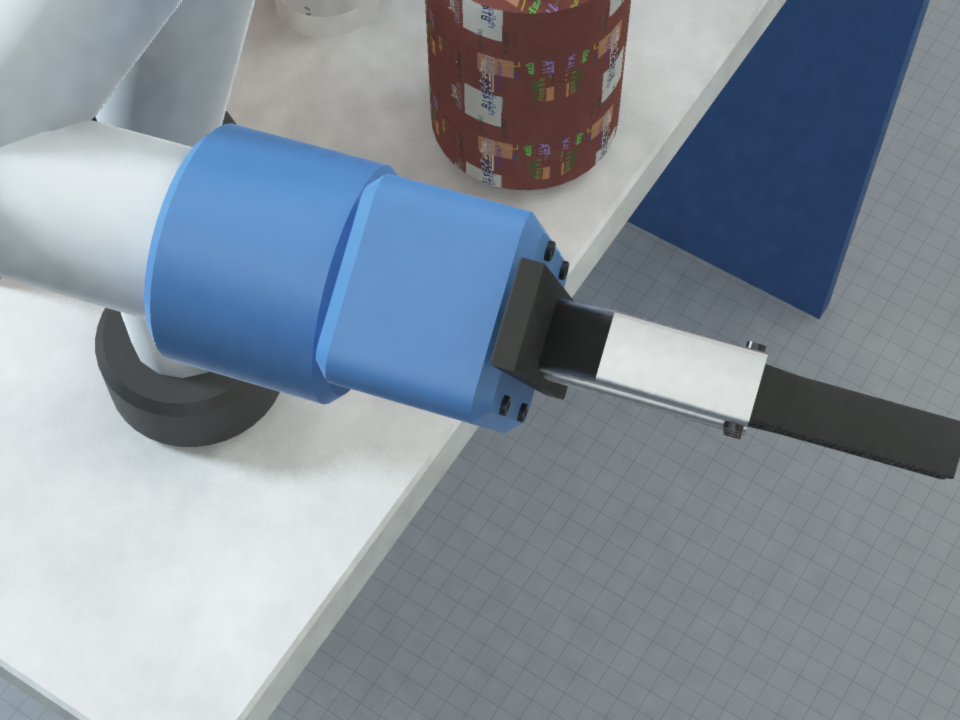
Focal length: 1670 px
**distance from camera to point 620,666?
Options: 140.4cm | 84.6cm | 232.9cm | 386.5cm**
140.4cm

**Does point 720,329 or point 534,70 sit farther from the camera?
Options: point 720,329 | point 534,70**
point 720,329

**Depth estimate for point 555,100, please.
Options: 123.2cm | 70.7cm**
70.7cm

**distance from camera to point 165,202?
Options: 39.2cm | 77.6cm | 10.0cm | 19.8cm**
39.2cm

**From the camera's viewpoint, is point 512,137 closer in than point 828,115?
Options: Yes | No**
Yes

